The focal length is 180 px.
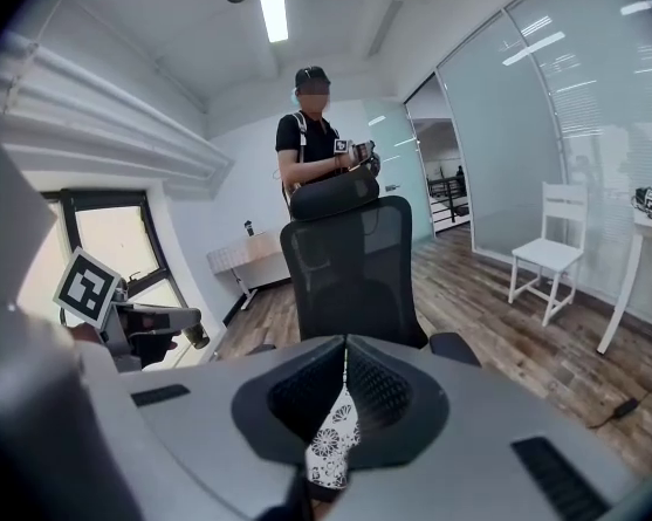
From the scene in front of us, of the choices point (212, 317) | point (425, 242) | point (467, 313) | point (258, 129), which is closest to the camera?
point (467, 313)

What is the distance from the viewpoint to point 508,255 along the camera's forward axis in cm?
129.2

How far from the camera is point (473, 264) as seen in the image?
1.585m

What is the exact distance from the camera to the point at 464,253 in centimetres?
186.1

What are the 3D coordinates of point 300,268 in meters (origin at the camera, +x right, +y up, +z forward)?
(-0.102, -0.033, 0.699)

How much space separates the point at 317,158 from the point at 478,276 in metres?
1.764

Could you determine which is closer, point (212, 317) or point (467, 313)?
point (467, 313)

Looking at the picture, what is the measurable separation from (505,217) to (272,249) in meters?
2.549

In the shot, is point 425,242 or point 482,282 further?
point 425,242

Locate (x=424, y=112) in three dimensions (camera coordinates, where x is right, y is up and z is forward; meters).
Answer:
(1.362, 2.109, 1.814)

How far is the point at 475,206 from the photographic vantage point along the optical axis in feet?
5.143

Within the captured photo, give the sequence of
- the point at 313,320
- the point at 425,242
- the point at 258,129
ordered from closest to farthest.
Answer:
the point at 313,320, the point at 258,129, the point at 425,242

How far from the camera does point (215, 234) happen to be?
232.0cm

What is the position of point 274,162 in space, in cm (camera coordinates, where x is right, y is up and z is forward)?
(-74.6, 136.6, 225.2)

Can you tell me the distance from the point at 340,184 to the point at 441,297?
1.353 m

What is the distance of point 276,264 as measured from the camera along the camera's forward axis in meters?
2.689

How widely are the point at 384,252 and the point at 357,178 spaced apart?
28.7cm

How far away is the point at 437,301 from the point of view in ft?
4.400

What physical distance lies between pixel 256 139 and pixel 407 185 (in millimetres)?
2328

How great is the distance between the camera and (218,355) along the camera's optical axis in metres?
1.516

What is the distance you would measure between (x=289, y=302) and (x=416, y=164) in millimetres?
2692

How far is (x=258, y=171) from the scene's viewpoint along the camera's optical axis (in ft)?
7.449

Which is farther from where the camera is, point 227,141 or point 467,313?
point 227,141
